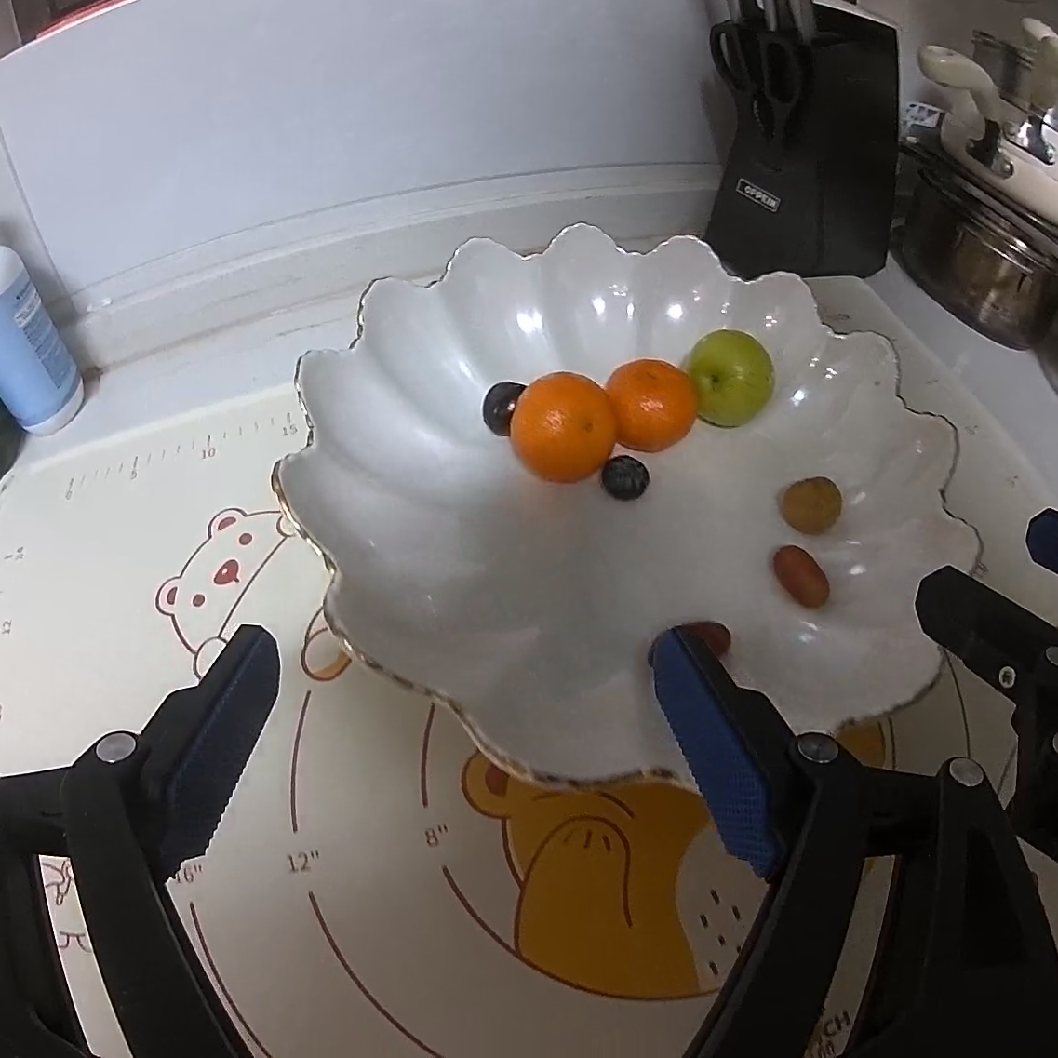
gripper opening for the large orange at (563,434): 2in
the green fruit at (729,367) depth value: 10in
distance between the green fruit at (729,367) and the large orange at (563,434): 4in
